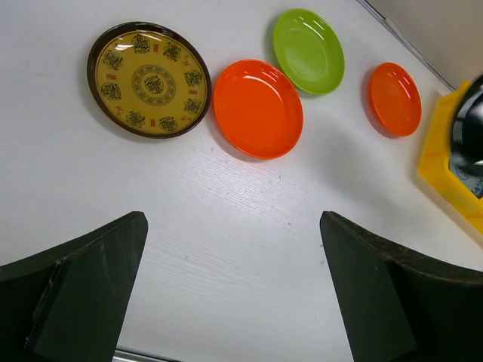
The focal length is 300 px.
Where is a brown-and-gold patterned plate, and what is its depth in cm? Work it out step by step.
Position in the image: (149, 82)
Endpoints: (103, 34), (194, 125)
Size in the image = sqrt((194 - 103)^2 + (125 - 34)^2) = 129 px
Physical size: about 14.9 cm
Distance from the camera = focal length * physical size / size in the image = 300 * 14.9 / 129 = 34.7 cm
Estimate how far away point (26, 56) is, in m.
0.317
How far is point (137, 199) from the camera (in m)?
0.353
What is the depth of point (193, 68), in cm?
39.6
